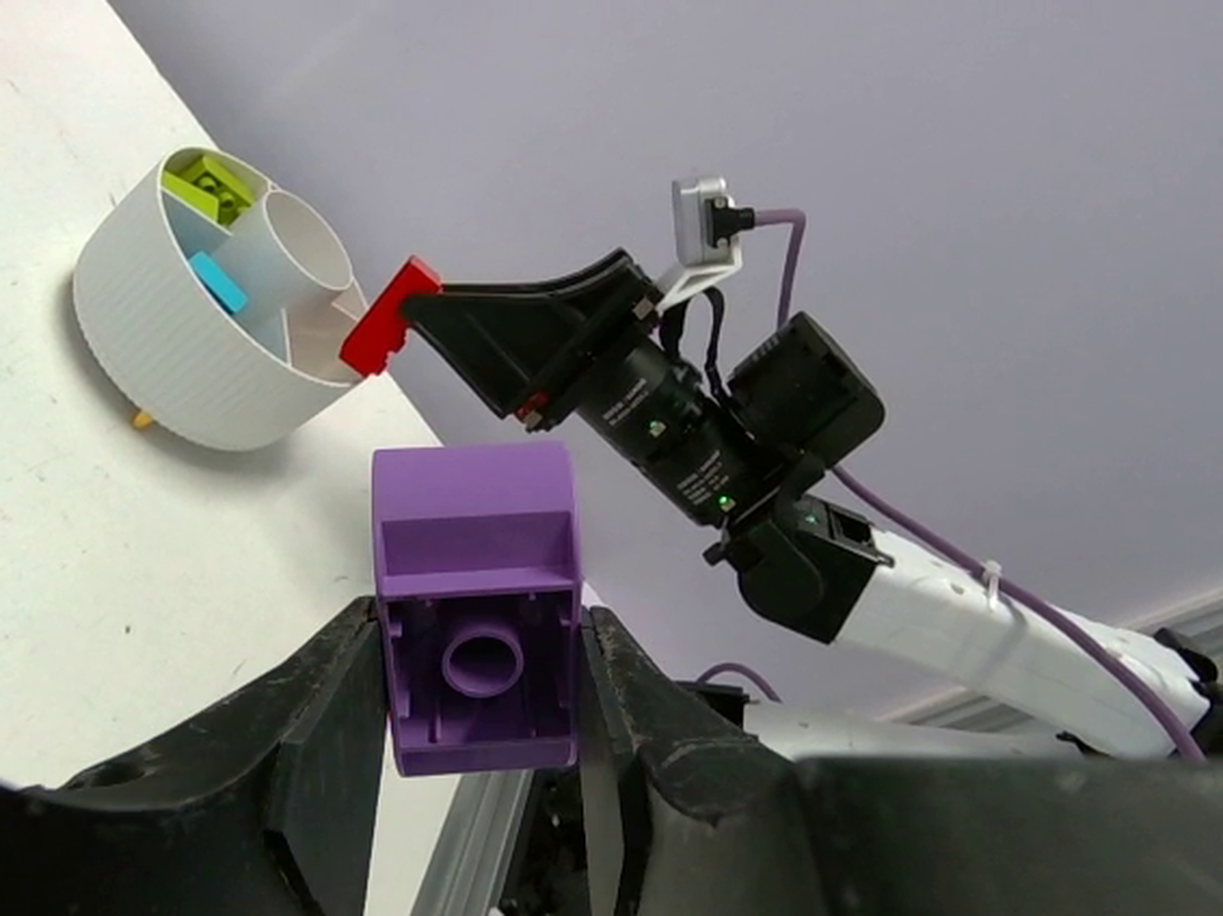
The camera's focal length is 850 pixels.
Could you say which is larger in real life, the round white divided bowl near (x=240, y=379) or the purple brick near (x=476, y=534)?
The round white divided bowl

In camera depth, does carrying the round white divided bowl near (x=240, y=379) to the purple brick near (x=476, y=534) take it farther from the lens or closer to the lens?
Closer

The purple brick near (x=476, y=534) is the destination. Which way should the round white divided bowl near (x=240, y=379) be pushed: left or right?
Right

